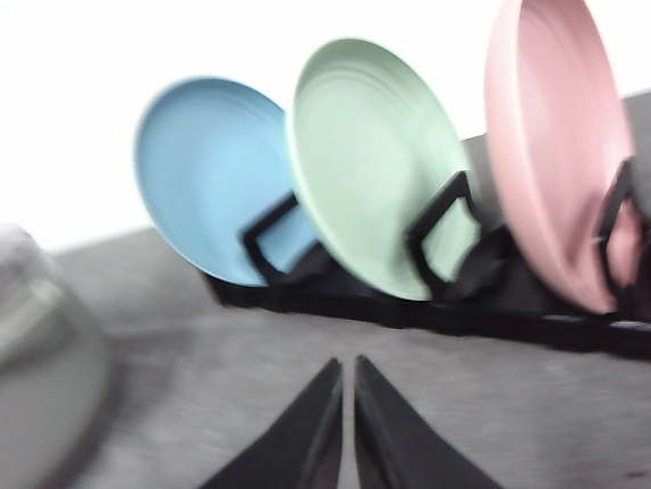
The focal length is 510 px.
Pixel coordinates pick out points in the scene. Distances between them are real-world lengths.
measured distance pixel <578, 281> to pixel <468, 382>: 0.094 m.
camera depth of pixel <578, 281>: 0.257 m.
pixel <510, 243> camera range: 0.410 m.
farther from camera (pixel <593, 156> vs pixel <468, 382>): Pixel <593, 156>.
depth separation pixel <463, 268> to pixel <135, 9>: 0.311 m.
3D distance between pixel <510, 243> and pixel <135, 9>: 0.572 m.
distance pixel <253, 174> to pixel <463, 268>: 0.237 m.
